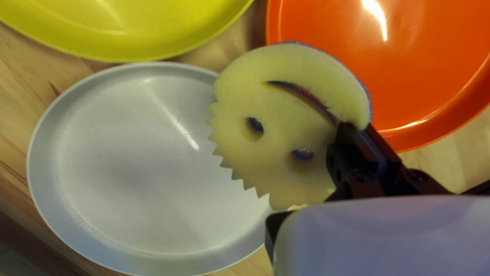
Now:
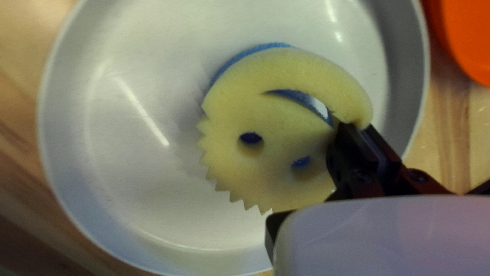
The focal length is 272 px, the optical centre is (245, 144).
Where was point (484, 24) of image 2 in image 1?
hidden
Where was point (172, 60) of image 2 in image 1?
[111, 135]
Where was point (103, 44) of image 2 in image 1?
[67, 128]
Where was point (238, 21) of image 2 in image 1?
[151, 111]
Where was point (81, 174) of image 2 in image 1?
[59, 201]
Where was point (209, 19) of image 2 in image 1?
[131, 111]
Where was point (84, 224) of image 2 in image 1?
[59, 233]
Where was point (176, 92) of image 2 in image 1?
[116, 153]
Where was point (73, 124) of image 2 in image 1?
[52, 172]
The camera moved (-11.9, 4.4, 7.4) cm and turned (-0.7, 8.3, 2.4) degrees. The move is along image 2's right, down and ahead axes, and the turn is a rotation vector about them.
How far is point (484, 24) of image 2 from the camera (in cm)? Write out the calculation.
Same point in image 1: hidden, so can't triangulate
Depth ≈ 20.8 cm
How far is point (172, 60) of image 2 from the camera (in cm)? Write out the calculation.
Same point in image 1: (111, 135)
Lens distortion: small
Without the rotation = (111, 135) rotated by (0.7, -8.3, -2.4) degrees = (57, 138)
Disparity in x = 57 - 172 = -115 px
Pixels from centre = 57 - 245 = -188 px
Depth = (focal length × move right - pixels from centre × move ahead) / disparity = (272 × (-11.9) - (-188) × 7.4) / (-115) = (-3236.8 - (-1391.2)) / (-115) = -1845.6 / (-115) = 16.0 cm
